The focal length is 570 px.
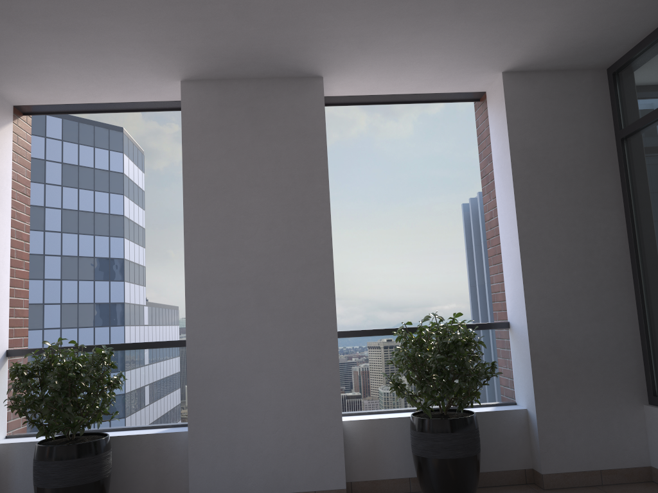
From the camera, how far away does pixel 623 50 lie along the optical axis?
3.89 meters

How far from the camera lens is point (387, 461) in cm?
386

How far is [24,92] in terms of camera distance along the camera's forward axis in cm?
403

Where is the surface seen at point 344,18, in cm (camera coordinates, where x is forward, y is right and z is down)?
(328, 9, -132)

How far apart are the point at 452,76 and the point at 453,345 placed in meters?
1.98

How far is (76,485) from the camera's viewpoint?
3290 mm

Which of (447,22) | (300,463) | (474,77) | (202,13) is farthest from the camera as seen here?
(474,77)

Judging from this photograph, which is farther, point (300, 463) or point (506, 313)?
point (506, 313)

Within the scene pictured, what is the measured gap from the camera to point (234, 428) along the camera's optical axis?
3690 millimetres

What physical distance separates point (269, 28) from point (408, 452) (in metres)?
2.88

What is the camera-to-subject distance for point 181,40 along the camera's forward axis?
3.43 meters

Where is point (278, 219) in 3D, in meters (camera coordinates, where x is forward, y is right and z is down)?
(3.89, -0.34, -0.18)

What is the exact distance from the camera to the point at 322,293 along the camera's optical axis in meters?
3.84

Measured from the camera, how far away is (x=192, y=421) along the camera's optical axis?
3681 mm

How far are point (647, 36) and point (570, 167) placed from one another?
0.95 meters

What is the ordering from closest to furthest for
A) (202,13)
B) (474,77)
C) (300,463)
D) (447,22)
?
(202,13)
(447,22)
(300,463)
(474,77)

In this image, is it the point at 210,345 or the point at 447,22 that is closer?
the point at 447,22

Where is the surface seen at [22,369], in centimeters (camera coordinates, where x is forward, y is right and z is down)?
(342, -184, 74)

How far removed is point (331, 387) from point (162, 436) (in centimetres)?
117

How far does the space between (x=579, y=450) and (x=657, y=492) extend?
1.58 feet

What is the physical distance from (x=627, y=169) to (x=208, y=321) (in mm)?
3096

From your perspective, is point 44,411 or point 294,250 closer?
point 44,411

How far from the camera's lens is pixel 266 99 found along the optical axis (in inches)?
158
